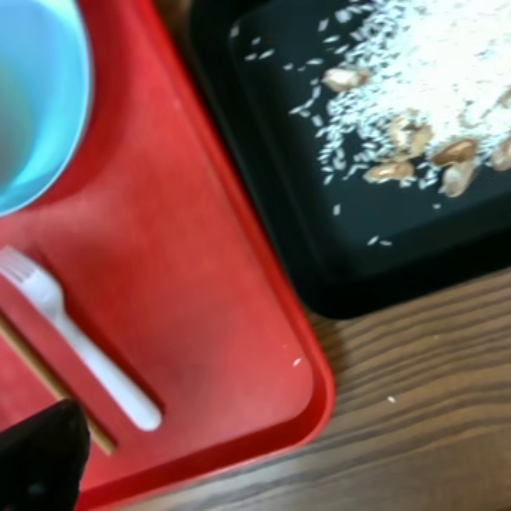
1. how far is the hand from the red tray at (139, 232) at the finger tips
Report lengths in cm. A rough figure will do.
24 cm
2. Specify the displacement of the fingertips to the pale blue bowl at (23, 34), resolved along the gripper's left-right, up-down and forward-back axes. Report lengths in cm. A rough figure will do.
Left: 17 cm, then up: 8 cm, then forward: 23 cm
3. sideways move needed to align with the white fork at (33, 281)? Report lengths in cm. A rough figure will do.
Left: 19 cm
4. Please tell me the depth of the white fork as seen from the camera. Report lengths in cm. A rough figure will do.
31 cm
